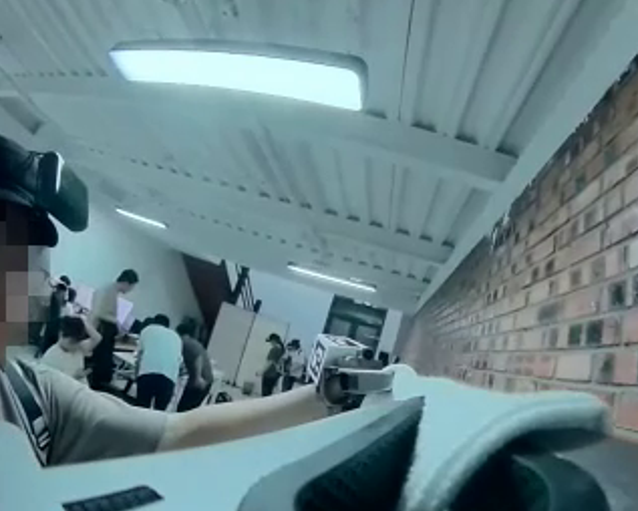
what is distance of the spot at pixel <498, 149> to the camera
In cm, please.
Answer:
133.2 centimetres.
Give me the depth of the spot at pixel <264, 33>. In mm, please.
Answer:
The depth is 1283 millimetres.
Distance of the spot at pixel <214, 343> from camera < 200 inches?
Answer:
no
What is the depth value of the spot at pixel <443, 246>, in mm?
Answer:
About 2706 millimetres.
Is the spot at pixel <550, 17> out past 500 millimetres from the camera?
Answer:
yes
